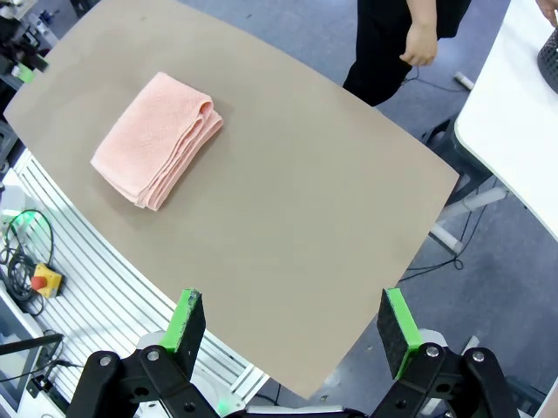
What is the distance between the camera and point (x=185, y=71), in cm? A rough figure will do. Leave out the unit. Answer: 69
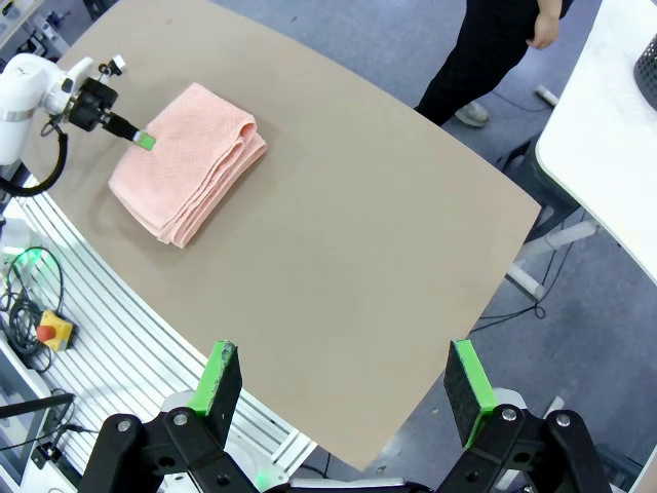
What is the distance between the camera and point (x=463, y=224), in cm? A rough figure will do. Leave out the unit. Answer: 64
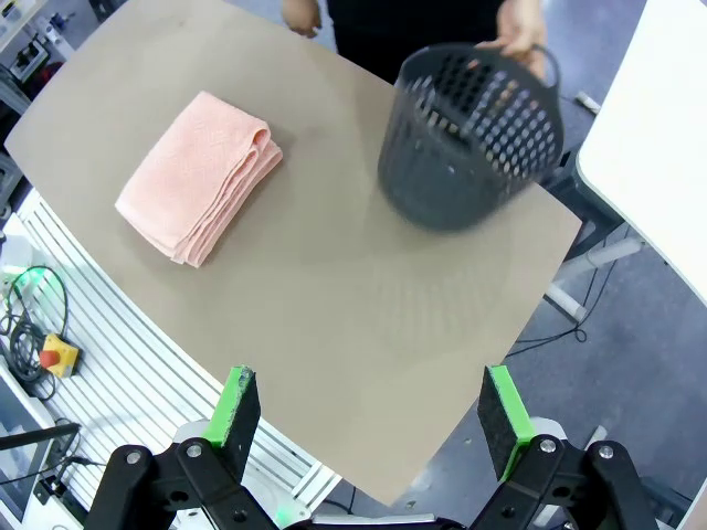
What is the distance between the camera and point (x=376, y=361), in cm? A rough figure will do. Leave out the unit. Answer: 61
